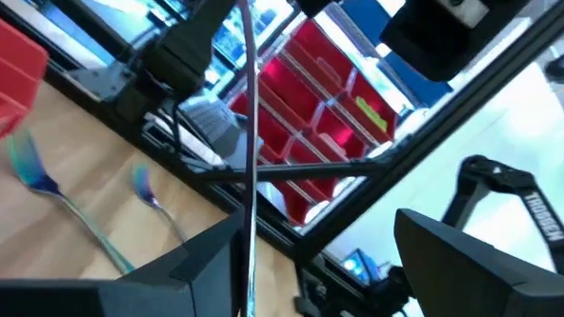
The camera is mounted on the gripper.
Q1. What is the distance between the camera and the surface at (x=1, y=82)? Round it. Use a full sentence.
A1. The z-distance from the camera to the surface at (x=1, y=82) is 26 centimetres.

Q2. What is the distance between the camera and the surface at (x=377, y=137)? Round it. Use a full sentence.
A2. The z-distance from the camera to the surface at (x=377, y=137) is 240 centimetres.

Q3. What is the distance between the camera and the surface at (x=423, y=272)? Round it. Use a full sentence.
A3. The z-distance from the camera to the surface at (x=423, y=272) is 8 centimetres.

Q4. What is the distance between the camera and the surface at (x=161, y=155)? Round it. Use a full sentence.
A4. The z-distance from the camera to the surface at (x=161, y=155) is 46 centimetres.

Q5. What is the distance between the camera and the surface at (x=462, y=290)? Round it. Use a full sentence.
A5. The z-distance from the camera to the surface at (x=462, y=290) is 7 centimetres.

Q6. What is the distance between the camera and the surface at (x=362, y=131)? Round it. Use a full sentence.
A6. The z-distance from the camera to the surface at (x=362, y=131) is 239 centimetres.

